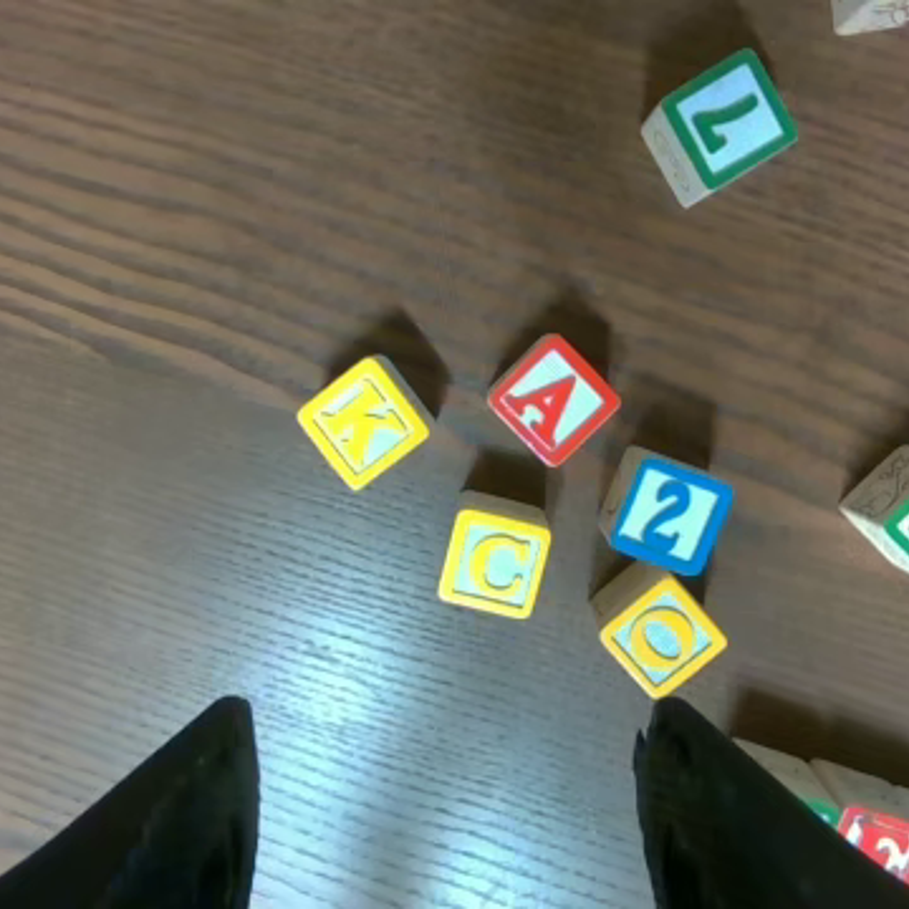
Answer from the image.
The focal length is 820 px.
Prompt: The yellow cube seen at (x=364, y=417): still ahead of the fingertips after they advance 6 cm in the direction they face?
Response: yep

Prompt: The yellow block seen at (x=662, y=635): still ahead of the fingertips after they advance 8.1 cm in the direction they face?
Response: yep

Prompt: Right or left: which way to slide the gripper toward the yellow block seen at (x=662, y=635)?
Response: right

Prompt: The yellow cube seen at (x=364, y=417) — left of the gripper or not?
Response: yep

